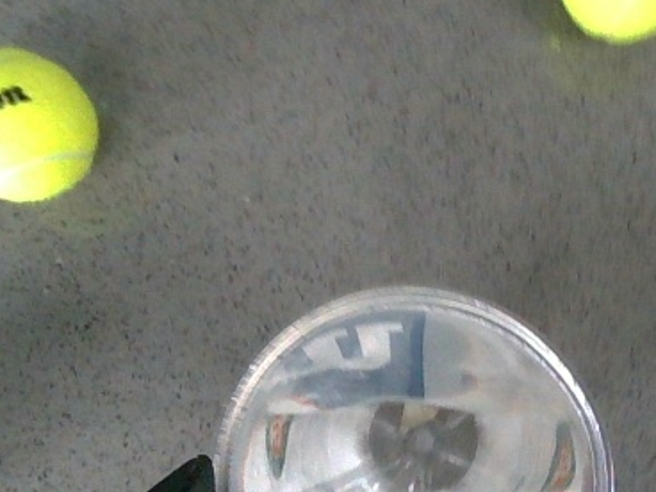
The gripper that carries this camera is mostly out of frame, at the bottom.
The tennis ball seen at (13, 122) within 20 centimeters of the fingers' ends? no
